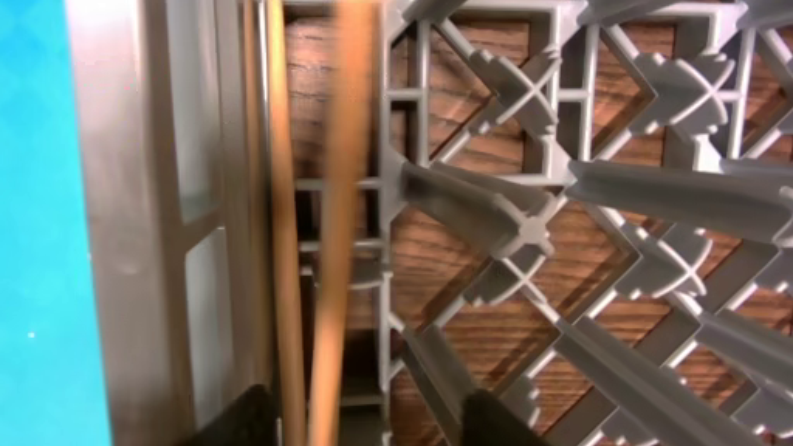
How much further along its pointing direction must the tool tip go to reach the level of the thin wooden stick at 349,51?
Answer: That'd be 8.6cm.
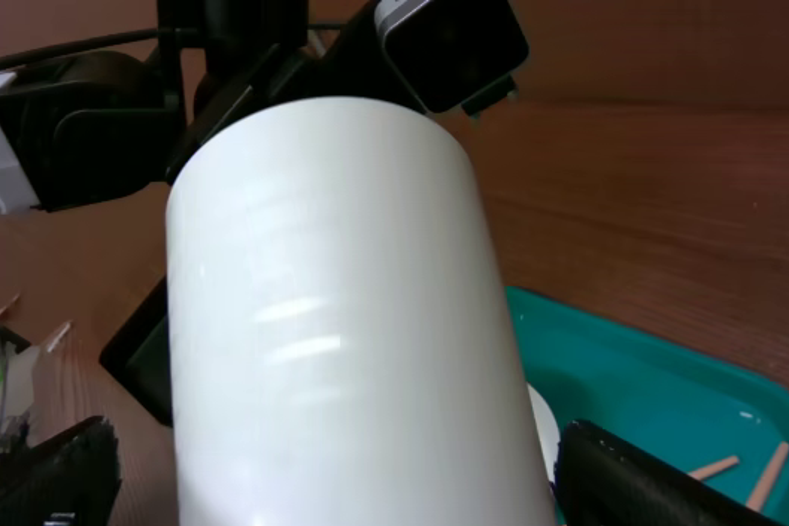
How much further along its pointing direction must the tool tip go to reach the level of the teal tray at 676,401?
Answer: That'd be 18.2cm.
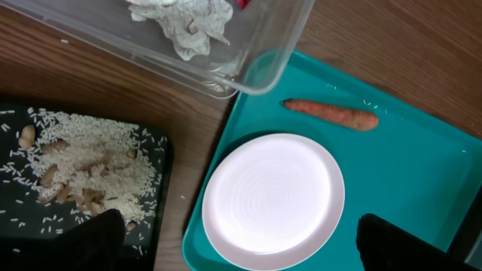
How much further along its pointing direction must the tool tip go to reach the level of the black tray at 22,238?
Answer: That'd be 12.2cm.
